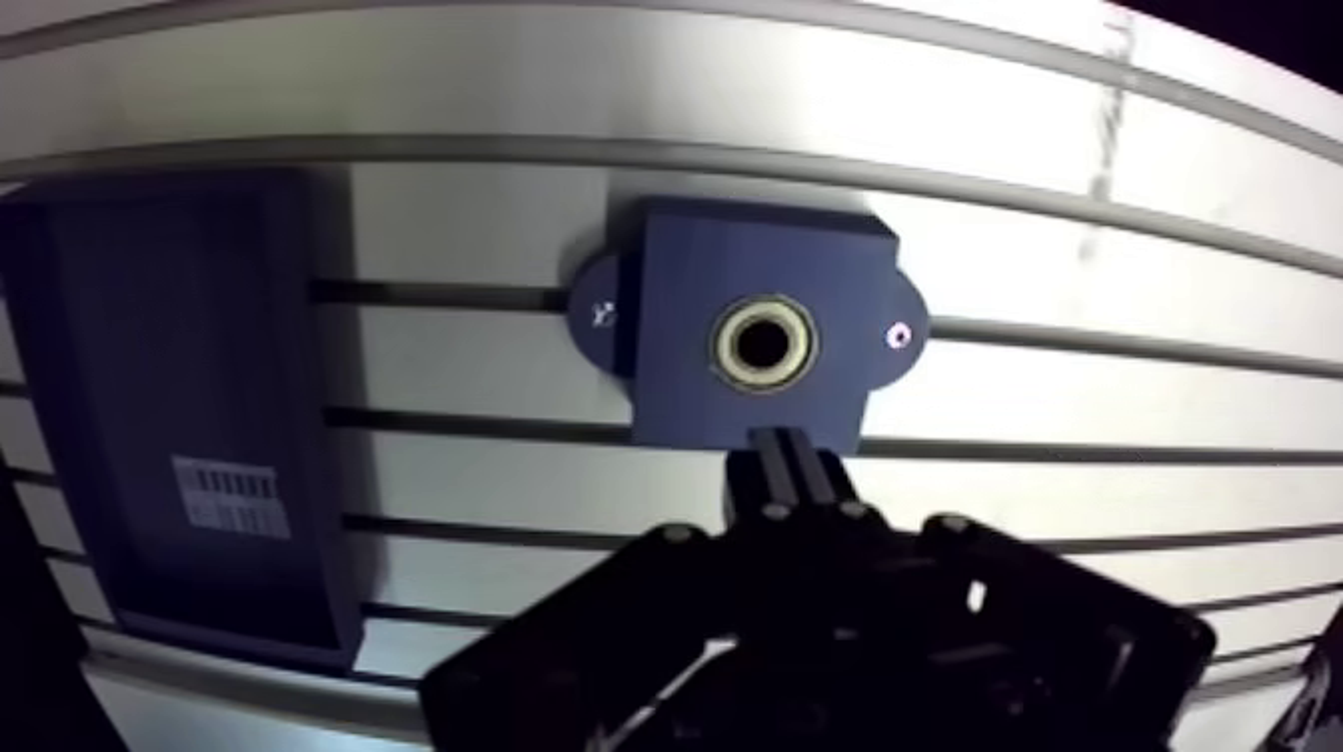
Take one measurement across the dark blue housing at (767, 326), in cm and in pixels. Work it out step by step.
Real span: about 12.0 cm
Edge pixels: (567, 319), (930, 332)
Apparent span = sqrt((930 - 567)^2 + (332 - 319)^2) = 363 px
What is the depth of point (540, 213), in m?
0.235
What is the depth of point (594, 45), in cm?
20.9
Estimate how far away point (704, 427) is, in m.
0.242
